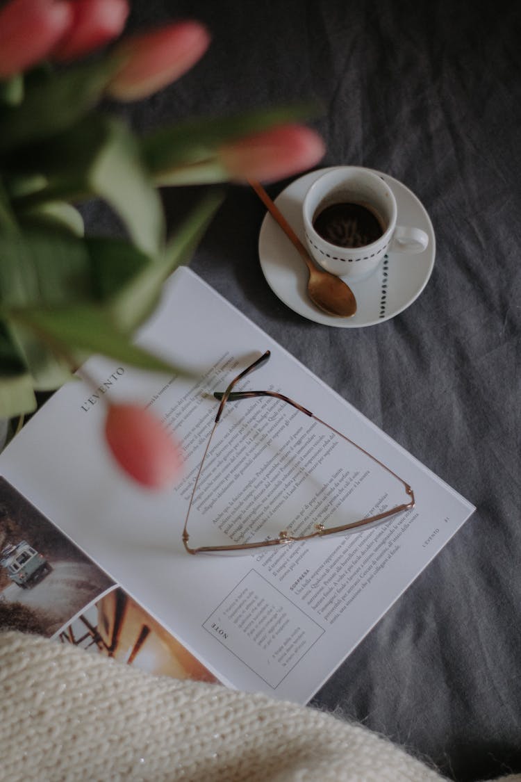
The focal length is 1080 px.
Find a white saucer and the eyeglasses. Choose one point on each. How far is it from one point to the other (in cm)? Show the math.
White saucer: at (366, 292), depth ≈ 75.0 cm
Eyeglasses: at (284, 533), depth ≈ 72.5 cm
Gap in the image plane ≈ 17.4 cm
Depth gap = 75.0 - 72.5 = 2.5 cm
Total distance = √(gap in the image plane² + depth gap²) = √(17.4² + 2.5²) = 17.6 cm
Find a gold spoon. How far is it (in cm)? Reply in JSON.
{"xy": [318, 279], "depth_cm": 74.3}
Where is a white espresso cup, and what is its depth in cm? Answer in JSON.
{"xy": [356, 222], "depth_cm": 74.0}
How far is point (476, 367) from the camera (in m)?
0.750
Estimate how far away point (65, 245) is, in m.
0.482
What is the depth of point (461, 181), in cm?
77.1
